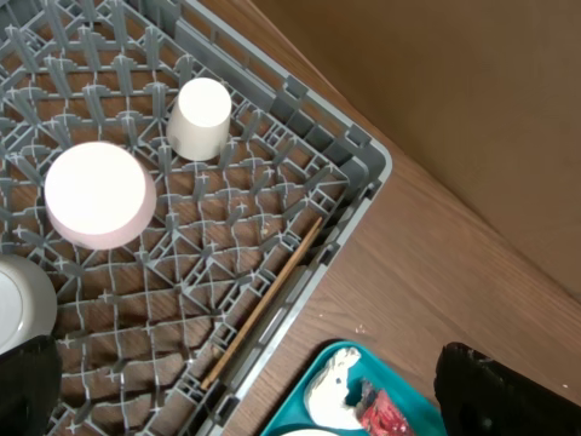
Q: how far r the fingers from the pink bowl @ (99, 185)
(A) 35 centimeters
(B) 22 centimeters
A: (A) 35 centimeters
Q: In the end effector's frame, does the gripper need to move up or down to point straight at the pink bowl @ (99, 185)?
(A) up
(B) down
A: (B) down
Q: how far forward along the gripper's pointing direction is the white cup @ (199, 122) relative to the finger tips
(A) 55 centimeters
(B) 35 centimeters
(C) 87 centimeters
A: (B) 35 centimeters
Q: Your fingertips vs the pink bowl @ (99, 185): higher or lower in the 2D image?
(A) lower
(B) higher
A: (A) lower
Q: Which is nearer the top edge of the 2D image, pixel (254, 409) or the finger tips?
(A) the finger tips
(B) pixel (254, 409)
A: (A) the finger tips
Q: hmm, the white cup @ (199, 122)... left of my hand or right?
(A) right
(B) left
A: (B) left
